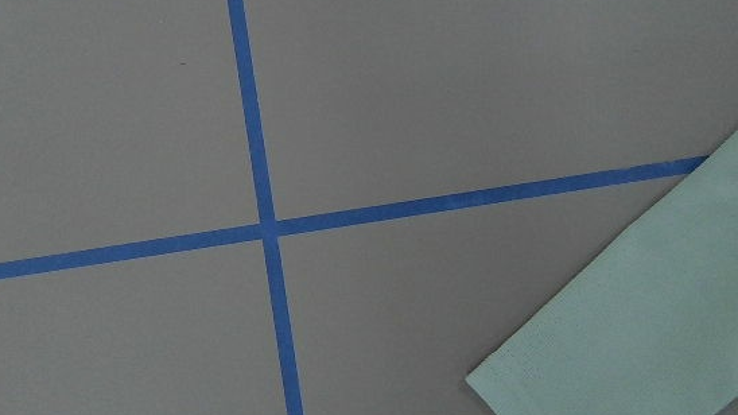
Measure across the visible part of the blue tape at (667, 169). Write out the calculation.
Real span: about 27.9 cm
Edge pixels: (277, 228), (698, 164)
Span in pixels = sqrt((698 - 277)^2 + (228 - 164)^2) = 426 px
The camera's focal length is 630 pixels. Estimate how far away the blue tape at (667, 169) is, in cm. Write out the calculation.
Depth = focal length * real span / span in pixels = 630 * 27.9 / 426 = 41.3 cm
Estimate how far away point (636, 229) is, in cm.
40.4
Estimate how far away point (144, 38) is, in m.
0.399
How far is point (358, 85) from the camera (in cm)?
40.3
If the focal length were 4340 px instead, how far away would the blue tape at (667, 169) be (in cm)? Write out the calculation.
Depth = focal length * real span / span in pixels = 4340 * 27.9 / 426 = 284.2 cm
